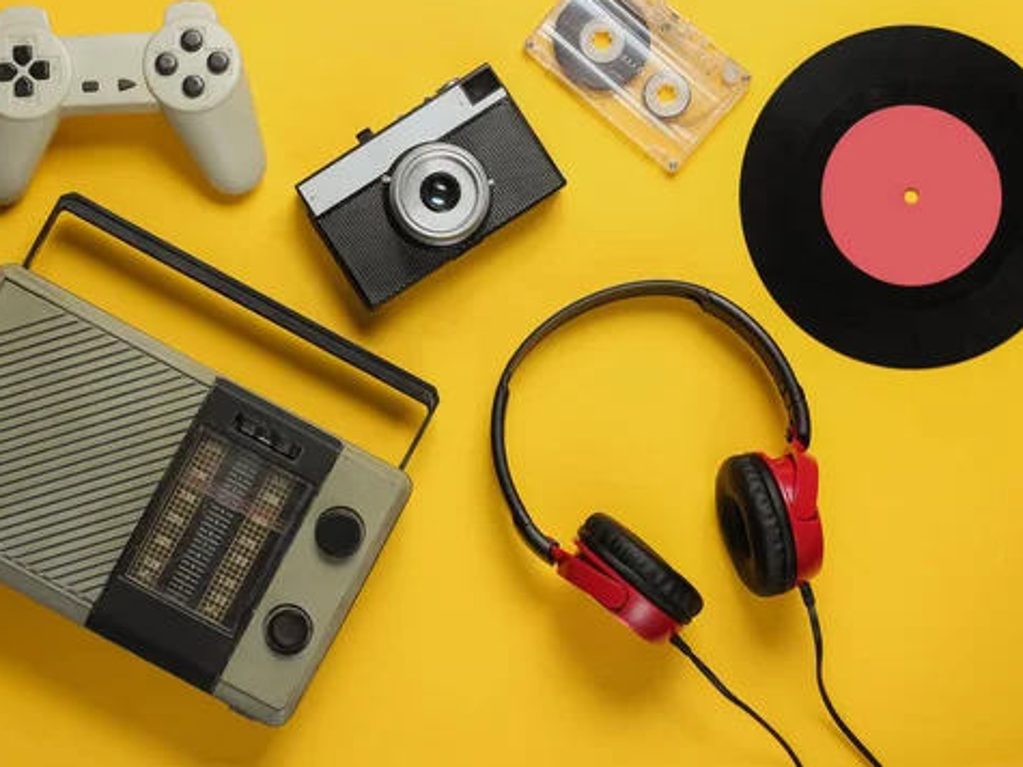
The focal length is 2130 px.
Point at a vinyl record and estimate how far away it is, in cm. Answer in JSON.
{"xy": [909, 199], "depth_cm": 110.9}
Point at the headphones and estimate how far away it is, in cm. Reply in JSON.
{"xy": [741, 492], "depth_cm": 104.1}
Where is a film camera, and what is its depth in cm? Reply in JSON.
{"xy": [429, 186], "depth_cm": 107.6}
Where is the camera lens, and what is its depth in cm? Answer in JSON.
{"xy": [438, 194], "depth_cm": 107.7}
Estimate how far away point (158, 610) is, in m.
1.019
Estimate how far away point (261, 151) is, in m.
1.086
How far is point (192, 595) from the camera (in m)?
1.020
